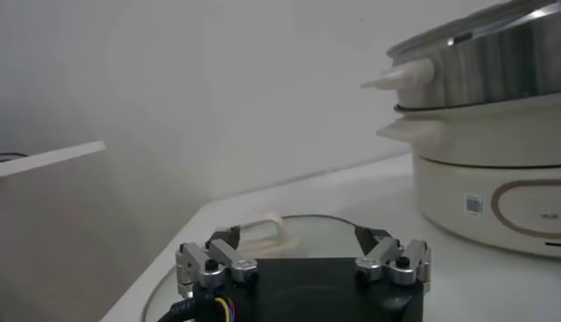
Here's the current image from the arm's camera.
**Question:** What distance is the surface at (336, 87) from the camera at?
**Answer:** About 67.8 cm.

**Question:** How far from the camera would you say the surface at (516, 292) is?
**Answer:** About 23.1 cm.

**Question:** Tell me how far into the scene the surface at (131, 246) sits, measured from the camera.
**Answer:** About 79.7 cm.

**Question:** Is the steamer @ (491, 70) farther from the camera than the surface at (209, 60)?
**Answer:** No.

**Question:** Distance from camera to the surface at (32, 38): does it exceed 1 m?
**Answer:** No.

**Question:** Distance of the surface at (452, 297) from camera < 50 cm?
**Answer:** Yes.

